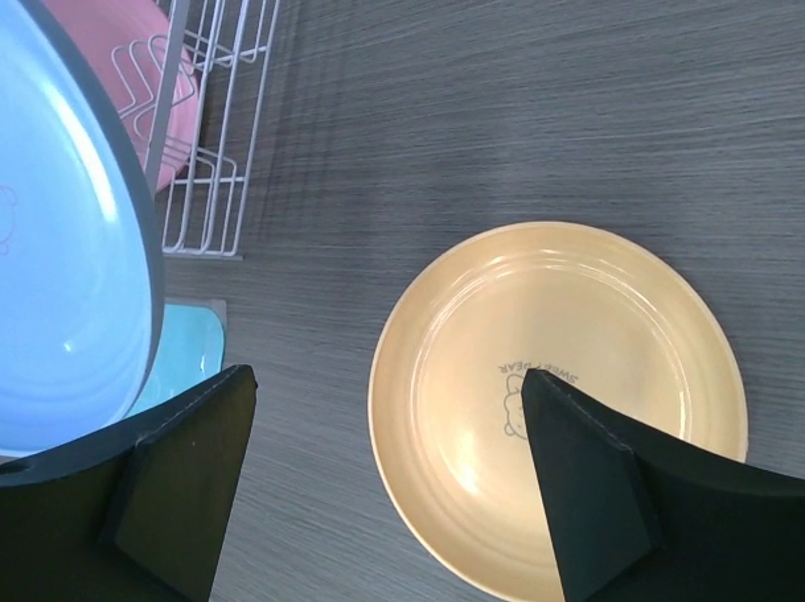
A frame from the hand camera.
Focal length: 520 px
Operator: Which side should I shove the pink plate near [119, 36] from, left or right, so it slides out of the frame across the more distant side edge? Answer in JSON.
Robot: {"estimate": "left"}
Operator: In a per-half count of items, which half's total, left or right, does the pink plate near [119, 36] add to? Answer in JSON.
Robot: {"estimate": "left"}
